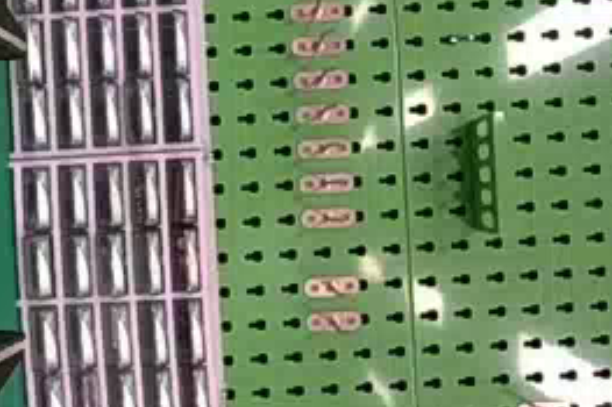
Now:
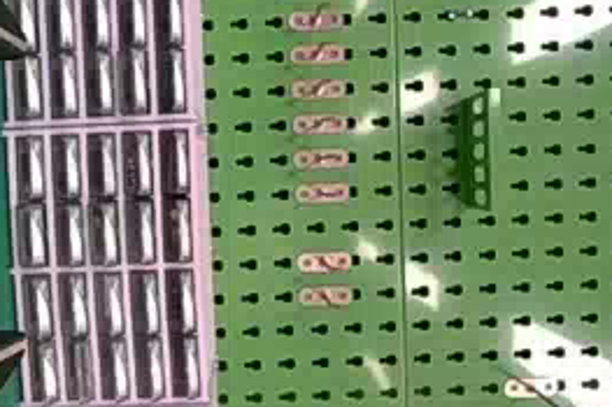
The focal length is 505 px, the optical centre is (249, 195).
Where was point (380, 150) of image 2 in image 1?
[385, 173]
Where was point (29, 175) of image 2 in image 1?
[35, 206]
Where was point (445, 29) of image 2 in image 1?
[447, 52]
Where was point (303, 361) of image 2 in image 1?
[312, 388]
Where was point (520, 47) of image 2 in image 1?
[521, 70]
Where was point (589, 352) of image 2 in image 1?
[602, 374]
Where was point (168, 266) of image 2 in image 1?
[176, 296]
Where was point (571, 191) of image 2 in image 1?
[577, 212]
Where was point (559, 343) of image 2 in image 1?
[571, 365]
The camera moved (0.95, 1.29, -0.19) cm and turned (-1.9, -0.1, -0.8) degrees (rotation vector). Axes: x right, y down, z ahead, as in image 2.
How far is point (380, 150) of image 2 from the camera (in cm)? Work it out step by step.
Match in image 1: (385, 173)
Lens distortion: small
Without the rotation = (385, 173) rotated by (1.9, 0.1, 0.8) degrees = (387, 158)
Disparity in y = 158 - 150 = 8 px, too small to triangulate
Estimated depth ~ 72.4 cm
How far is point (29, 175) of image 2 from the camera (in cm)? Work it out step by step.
Match in image 1: (35, 206)
Lens distortion: small
Without the rotation = (35, 206) rotated by (1.9, 0.1, 0.8) degrees = (36, 186)
Disparity in y = 186 - 175 = 11 px
Pixels from centre = 186 - 195 = -9 px
Depth = (focal length * move down - pixels from centre * move ahead) / disparity = (505 * 1.29 - (-9) * (-0.19)) / 11 = (651.45 - 1.71) / 11 = 649.74 / 11 = 59.1 cm
